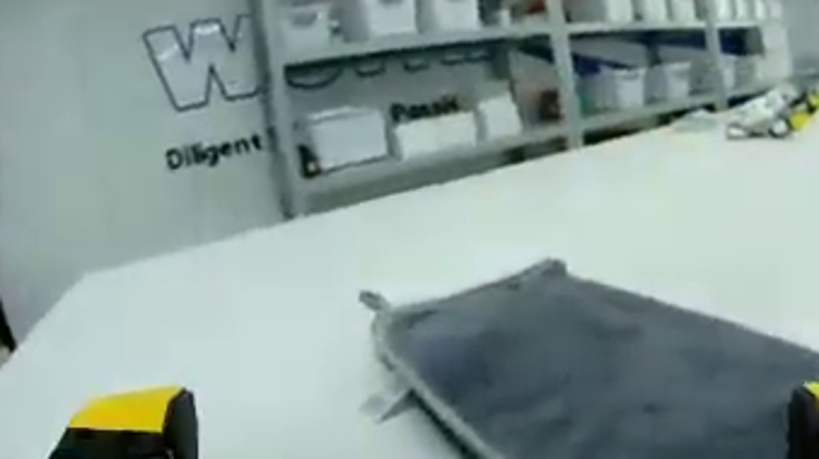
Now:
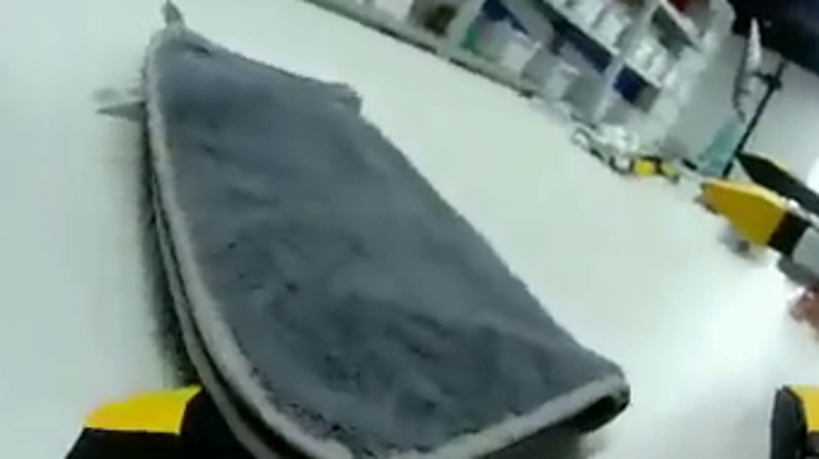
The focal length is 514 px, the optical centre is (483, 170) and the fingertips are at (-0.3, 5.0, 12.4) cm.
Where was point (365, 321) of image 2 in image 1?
out of view
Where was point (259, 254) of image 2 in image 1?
out of view
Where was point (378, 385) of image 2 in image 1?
out of view
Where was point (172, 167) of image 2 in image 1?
[486, 440]
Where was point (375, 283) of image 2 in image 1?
[684, 428]
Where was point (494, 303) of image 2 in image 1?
[771, 376]
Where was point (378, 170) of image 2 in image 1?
[626, 324]
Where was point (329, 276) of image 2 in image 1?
[652, 447]
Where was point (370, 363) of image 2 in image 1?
out of view
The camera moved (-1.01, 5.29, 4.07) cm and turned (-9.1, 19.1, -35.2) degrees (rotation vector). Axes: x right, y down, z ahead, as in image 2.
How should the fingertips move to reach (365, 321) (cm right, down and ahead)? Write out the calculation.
Same point in image 1: out of view, so can't triangulate
Depth ~ 15.9 cm
Right of the camera ~ -3.8 cm
Down from the camera ~ 4.9 cm
From the fingertips = (right, down, depth) - fingertips = (-3.8, 4.9, 15.9) - (-0.3, 5.0, 12.4) = (-3.5, -0.1, 3.5) cm
Is that point where the fingertips would close? no
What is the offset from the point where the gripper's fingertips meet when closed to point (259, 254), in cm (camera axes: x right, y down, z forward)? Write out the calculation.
Same point in image 1: out of view, so can't triangulate
Depth ~ 15.9 cm
Right of the camera ~ -7.5 cm
Down from the camera ~ 2.8 cm
From the fingertips = (right, down, depth) - fingertips = (-7.5, 2.8, 15.9) - (-0.3, 5.0, 12.4) = (-7.2, -2.2, 3.5) cm
Is that point where the fingertips would close? no
